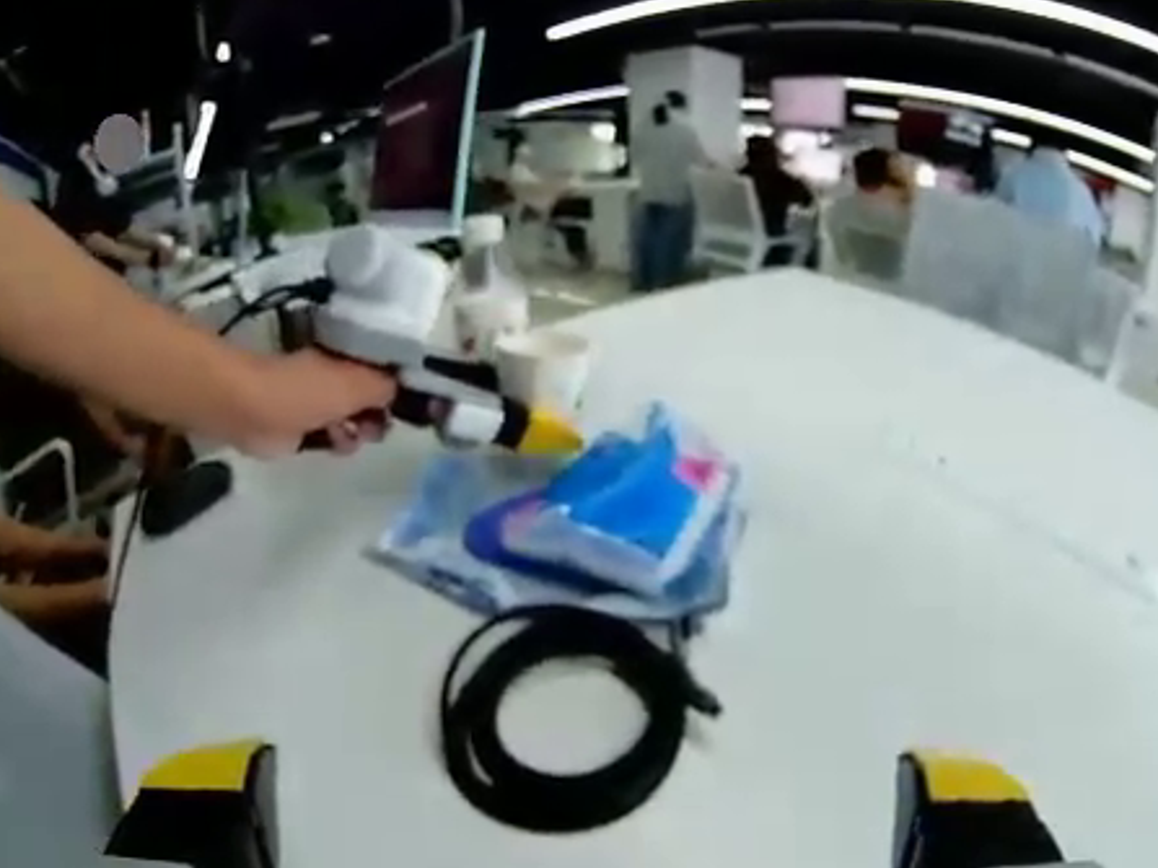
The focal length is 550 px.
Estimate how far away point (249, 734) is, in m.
0.225
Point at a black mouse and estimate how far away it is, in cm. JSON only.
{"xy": [185, 493], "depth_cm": 38.2}
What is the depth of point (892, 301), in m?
0.789
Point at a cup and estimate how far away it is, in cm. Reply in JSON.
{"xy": [542, 364], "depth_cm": 33.6}
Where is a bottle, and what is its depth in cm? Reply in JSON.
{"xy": [490, 304], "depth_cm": 38.9}
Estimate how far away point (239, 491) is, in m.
0.413
